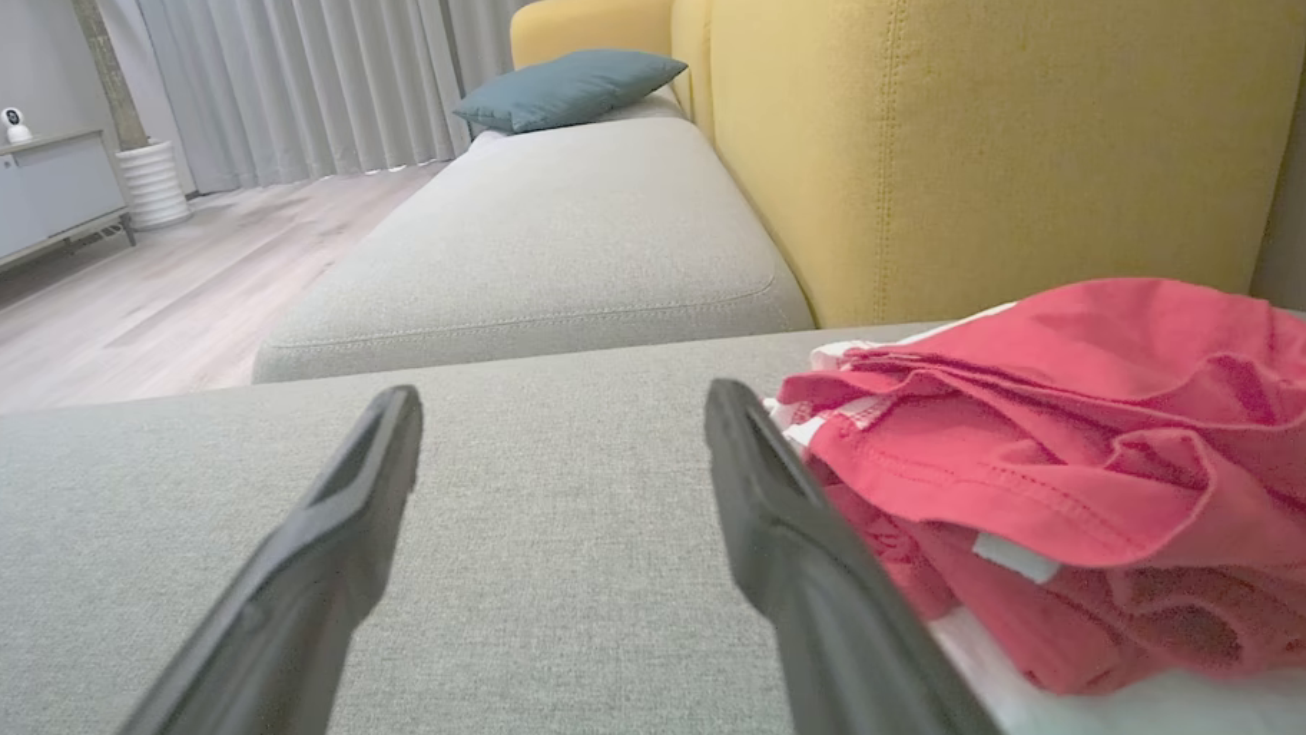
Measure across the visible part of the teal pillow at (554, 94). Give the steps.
Physical size ≈ 53.4 cm
Endpoints: (471, 121), (671, 58)
Size in the image = sqrt((671 - 471)^2 + (121 - 58)^2) = 210 px
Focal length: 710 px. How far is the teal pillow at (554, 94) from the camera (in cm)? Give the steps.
Distance from the camera = focal length * physical size / size in the image = 710 * 53.4 / 210 = 180.5 cm
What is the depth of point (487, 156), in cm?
135.2
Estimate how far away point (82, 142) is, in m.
2.772
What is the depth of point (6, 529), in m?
0.366
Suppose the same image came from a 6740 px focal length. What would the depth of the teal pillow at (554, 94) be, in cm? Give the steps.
Distance from the camera = focal length * physical size / size in the image = 6740 * 53.4 / 210 = 1713.9 cm
